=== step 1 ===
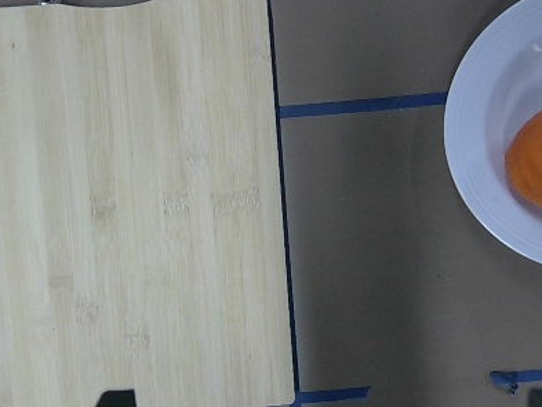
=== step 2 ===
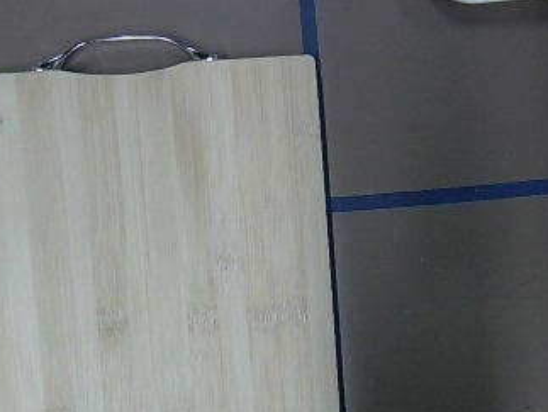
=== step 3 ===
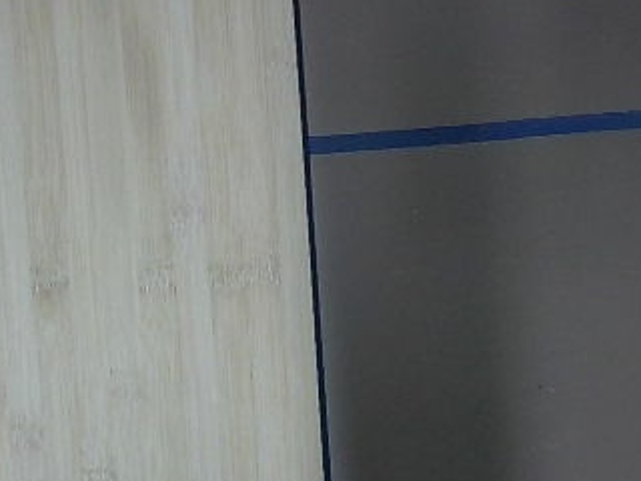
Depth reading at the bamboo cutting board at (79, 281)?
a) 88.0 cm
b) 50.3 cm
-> b
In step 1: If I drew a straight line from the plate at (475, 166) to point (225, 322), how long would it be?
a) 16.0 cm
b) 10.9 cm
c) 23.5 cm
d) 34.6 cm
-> c
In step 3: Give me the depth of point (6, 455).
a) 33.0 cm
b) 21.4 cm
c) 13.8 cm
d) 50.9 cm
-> d
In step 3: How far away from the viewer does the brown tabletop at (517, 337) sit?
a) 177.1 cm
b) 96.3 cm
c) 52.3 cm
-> c
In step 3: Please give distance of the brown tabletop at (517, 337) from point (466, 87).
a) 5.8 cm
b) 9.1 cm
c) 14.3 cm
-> c
